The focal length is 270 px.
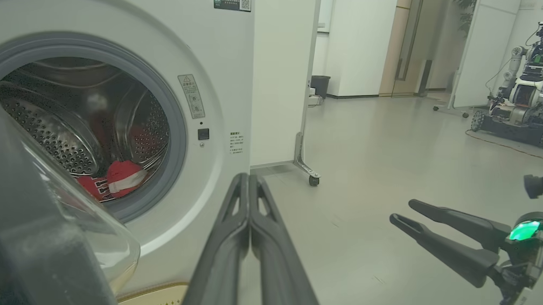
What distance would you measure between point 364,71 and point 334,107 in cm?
83.6

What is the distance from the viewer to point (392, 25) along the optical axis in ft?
10.983

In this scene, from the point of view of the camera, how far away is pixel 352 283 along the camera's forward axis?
2.511 feet

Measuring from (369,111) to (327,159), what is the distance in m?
1.592

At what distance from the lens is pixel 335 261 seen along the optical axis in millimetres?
836

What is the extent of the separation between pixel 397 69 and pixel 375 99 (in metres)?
0.514

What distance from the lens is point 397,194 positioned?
126.5 centimetres

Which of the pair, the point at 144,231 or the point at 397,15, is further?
the point at 397,15

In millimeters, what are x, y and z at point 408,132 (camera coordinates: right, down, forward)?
(1104, -160, 2249)

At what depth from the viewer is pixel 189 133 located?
448mm

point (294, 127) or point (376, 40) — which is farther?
point (376, 40)

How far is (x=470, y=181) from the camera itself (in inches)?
57.70

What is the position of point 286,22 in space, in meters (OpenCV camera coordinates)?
(0.062, -0.515, 1.028)

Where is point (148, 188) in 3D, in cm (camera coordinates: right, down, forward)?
(-22.2, 6.7, 45.9)

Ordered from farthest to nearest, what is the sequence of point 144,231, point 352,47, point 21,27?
point 352,47
point 144,231
point 21,27

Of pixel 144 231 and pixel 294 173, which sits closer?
pixel 144 231

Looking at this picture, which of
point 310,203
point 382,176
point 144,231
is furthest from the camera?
point 382,176

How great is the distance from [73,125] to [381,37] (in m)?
3.530

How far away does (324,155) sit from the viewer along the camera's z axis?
5.373ft

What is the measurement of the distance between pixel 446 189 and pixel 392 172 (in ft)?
0.804

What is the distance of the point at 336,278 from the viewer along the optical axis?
0.773 metres

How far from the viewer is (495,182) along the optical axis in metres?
1.496

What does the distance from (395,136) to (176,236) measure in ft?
6.499
